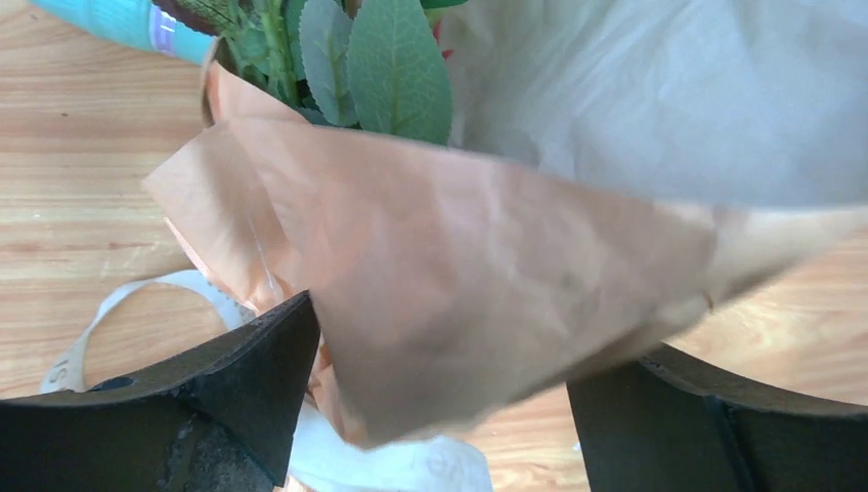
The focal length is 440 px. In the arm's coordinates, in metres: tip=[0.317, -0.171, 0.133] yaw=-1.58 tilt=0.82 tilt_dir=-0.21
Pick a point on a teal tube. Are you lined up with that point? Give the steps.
Teal tube: at (113, 23)
Where the gripper would land if lowered vertically: (394, 260)
Gap right in the picture: about -0.132 m
Gap up in the picture: about 0.113 m
Picture right, in the arm's axes = (cos(yaw), sin(yaw)) = (cos(-1.58), sin(-1.58)) = (-0.009, -1.000)
Picture up, in the arm's axes = (-sin(yaw), cos(yaw)) = (1.000, -0.009)
Move = gap right * picture right + gap up * picture up = -0.132 * (-0.009, -1.000) + 0.113 * (1.000, -0.009) = (0.114, 0.131) m
Goal = tip + move = (0.317, -0.171) + (0.114, 0.131) = (0.431, -0.040) m
Distance to move = sqrt(0.114^2 + 0.131^2) = 0.174 m
Lined up (within 0.02 m)? 0.174 >= 0.02, so no
